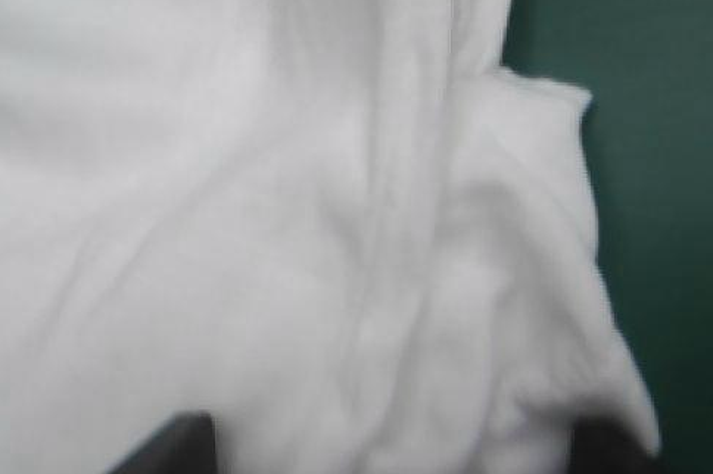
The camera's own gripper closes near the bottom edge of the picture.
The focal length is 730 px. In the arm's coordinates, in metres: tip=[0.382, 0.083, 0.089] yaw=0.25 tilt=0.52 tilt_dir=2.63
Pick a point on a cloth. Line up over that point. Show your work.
Cloth: pixel (258, 193)
Where the gripper would land: (394, 469)
Offset right in the picture: about -0.029 m
Offset up in the picture: about 0.048 m
Picture right, in the arm's axes = (cos(yaw), sin(yaw)) = (cos(0.25), sin(0.25)) = (0.969, 0.247)
Picture up, in the arm's axes = (-sin(yaw), cos(yaw)) = (-0.247, 0.969)
Move = offset right * picture right + offset up * picture up = -0.029 * (0.969, 0.247) + 0.048 * (-0.247, 0.969) = (-0.040, 0.039) m
Target = tip + move = (0.382, 0.083) + (-0.040, 0.039) = (0.342, 0.122) m
Length of the move = sqrt((-0.040)^2 + 0.039^2) = 0.056 m
Lined up already (within 0.02 m)? 0.056 >= 0.02, so no
